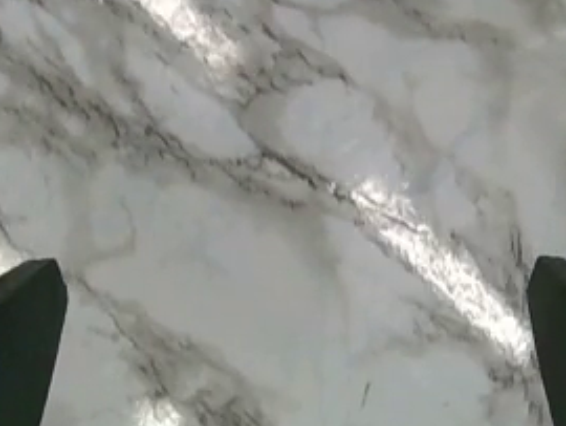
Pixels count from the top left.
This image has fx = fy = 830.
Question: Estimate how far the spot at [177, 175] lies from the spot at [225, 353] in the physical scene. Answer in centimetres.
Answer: about 8.7 centimetres

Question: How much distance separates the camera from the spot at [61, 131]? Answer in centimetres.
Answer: about 39.0 centimetres

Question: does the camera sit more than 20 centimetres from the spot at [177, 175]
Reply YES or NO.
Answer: YES

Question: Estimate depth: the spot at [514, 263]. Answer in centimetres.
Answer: about 39.1 centimetres

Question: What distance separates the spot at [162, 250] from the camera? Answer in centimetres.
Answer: about 39.1 centimetres

